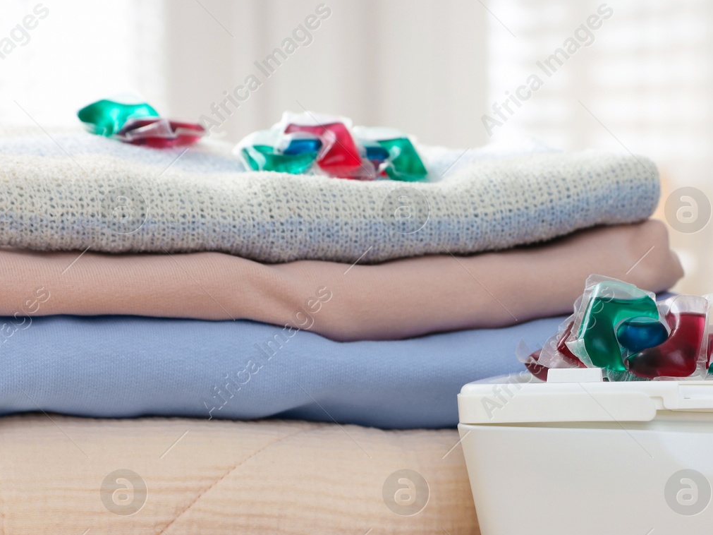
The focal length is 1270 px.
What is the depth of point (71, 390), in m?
0.487
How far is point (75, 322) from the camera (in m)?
0.494
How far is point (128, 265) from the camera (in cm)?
49.9
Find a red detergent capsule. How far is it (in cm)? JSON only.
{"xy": [338, 150], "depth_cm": 59.9}
